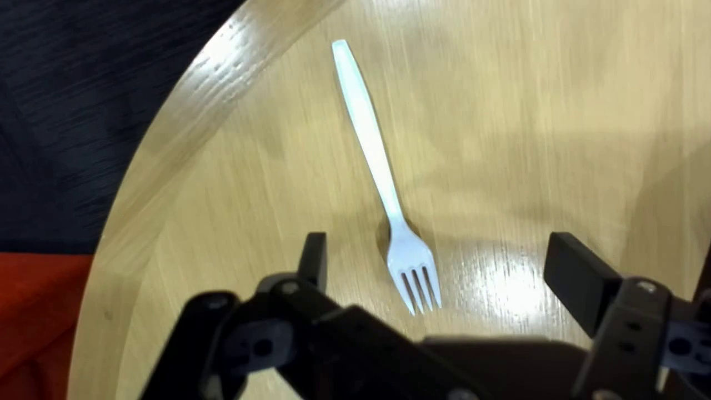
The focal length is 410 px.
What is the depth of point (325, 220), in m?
0.231
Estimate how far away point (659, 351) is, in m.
0.084
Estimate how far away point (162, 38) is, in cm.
73.5
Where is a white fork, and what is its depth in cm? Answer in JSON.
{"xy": [377, 158], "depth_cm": 21.9}
